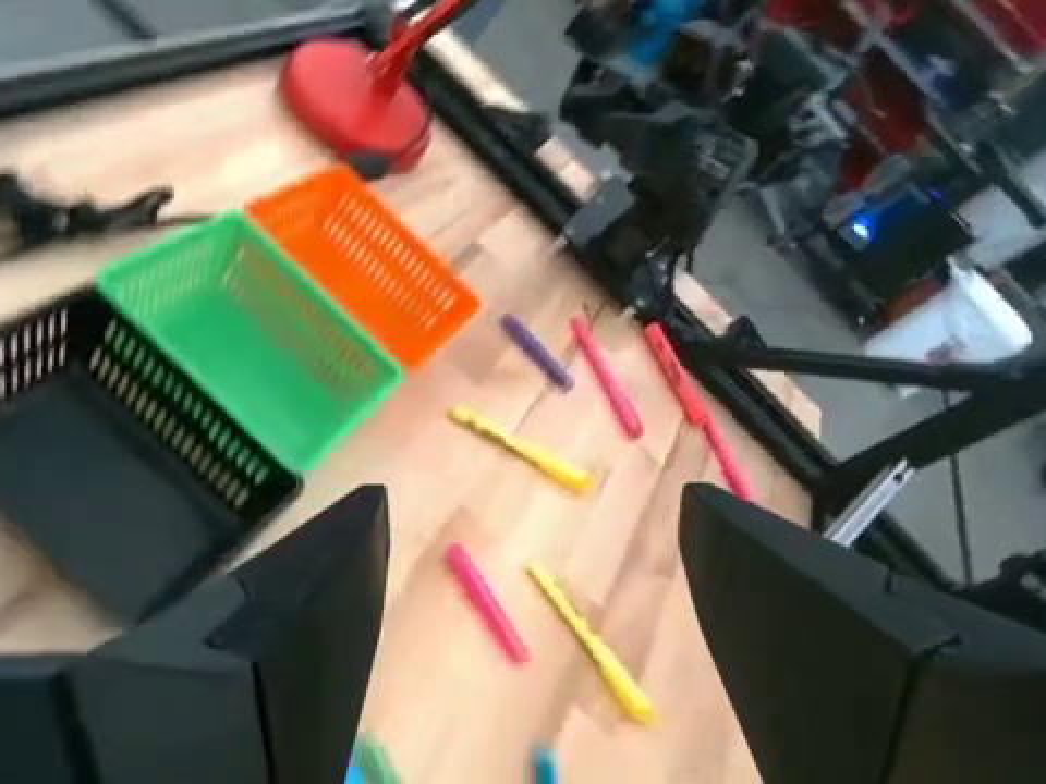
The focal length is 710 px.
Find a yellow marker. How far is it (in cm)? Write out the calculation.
Location: (633, 697)
Opposite edges: (531, 564), (650, 722)
Apparent size = √((650 − 531)² + (722 − 564)²) = 198 px
Real size ≈ 13.6 cm
Depth = focal length × real size ÷ apparent size = 710 × 13.6 ÷ 198 = 48.8 cm
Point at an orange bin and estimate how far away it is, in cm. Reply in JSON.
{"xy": [343, 236], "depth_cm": 55.3}
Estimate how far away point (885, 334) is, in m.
3.603
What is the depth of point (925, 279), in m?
3.663
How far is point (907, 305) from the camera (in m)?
3.700
